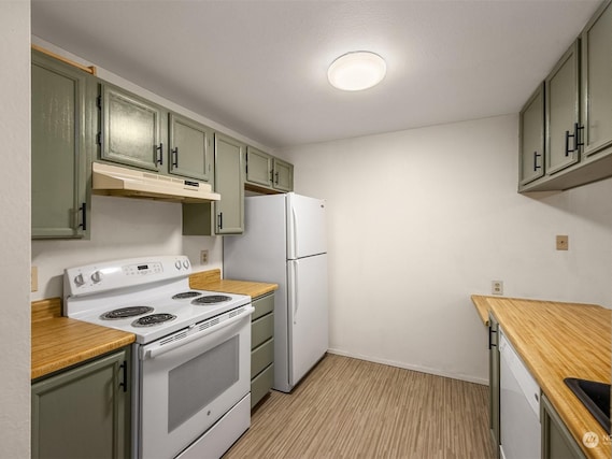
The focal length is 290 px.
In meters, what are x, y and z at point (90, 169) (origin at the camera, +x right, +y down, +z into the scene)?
(-1.10, -0.31, 1.52)

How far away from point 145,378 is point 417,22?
82.6 inches

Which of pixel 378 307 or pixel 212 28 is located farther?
pixel 378 307

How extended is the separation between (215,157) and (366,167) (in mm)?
1516

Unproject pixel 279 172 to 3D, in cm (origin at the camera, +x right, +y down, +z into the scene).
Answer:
(-28, -61, 306)

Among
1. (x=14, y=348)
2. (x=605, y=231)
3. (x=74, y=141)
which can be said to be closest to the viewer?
(x=14, y=348)

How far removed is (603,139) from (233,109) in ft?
7.55

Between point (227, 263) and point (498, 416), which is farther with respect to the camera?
point (227, 263)

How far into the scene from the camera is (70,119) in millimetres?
1431

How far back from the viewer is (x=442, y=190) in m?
2.62

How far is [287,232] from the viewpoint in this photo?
2.43 m

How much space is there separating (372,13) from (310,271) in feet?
6.46

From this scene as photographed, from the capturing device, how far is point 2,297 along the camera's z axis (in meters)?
0.63

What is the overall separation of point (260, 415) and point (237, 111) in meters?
2.41

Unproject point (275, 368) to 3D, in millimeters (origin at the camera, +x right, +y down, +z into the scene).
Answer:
(-251, 1190, 2457)

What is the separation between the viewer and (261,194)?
125 inches

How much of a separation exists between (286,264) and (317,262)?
470 millimetres

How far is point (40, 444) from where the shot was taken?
1.06 metres

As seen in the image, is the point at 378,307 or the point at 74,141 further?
the point at 378,307

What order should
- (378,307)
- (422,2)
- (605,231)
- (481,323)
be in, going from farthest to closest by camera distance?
1. (378,307)
2. (481,323)
3. (605,231)
4. (422,2)

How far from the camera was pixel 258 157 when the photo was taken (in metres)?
2.73

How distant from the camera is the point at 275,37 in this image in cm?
147

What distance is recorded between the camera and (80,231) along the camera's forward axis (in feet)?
4.84
